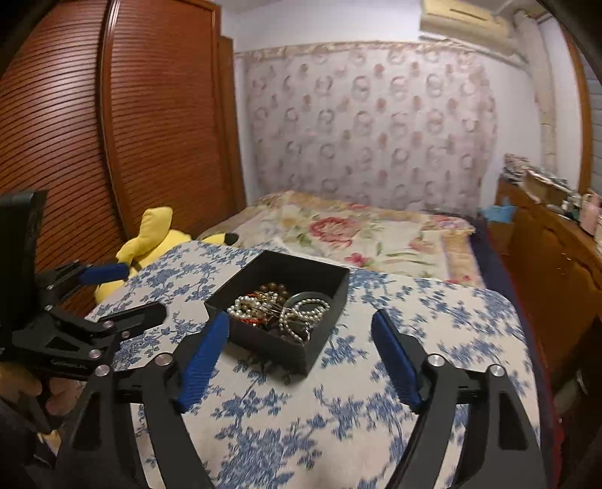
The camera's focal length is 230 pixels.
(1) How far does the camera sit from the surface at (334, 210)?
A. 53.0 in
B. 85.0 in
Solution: A
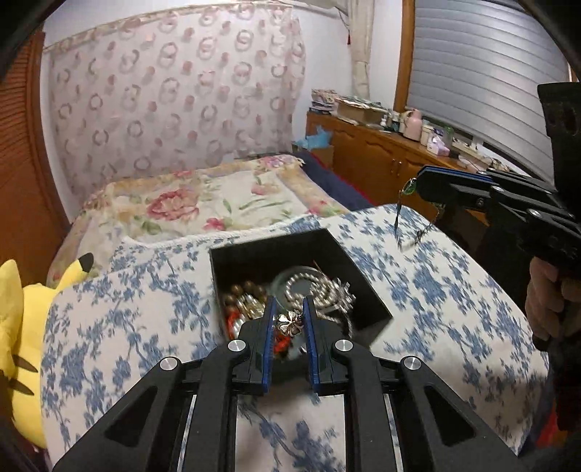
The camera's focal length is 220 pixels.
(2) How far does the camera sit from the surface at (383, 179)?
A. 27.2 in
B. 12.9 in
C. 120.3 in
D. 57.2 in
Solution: D
